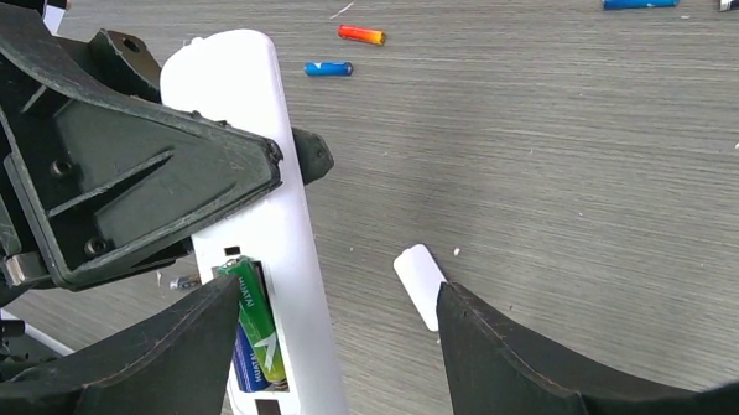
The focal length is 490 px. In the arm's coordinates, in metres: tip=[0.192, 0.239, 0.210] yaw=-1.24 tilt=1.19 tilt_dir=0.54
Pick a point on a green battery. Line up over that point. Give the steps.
Green battery: pixel (258, 321)
Where the gripper would land: (479, 331)
Gap right in the image ≈ -0.027 m
Gap up in the image ≈ -0.008 m, ignoring height (the point only appears above the landing spot because of the viewpoint)
Image right, in the arm's axes = (cos(yaw), sin(yaw)) = (cos(-1.24), sin(-1.24)) = (0.325, -0.946)
Image up, in the arm's axes = (-sin(yaw), cos(yaw)) = (0.946, 0.325)
Move = gap right × image right + gap up × image up = -0.027 × (0.325, -0.946) + (-0.008) × (0.946, 0.325) = (-0.016, 0.023) m
Target = tip + move = (0.192, 0.239) + (-0.016, 0.023) = (0.176, 0.262) m
Length of the move = √((-0.016)² + 0.023²) = 0.028 m
Already lined up (within 0.02 m)? 0.028 ≥ 0.02, so no
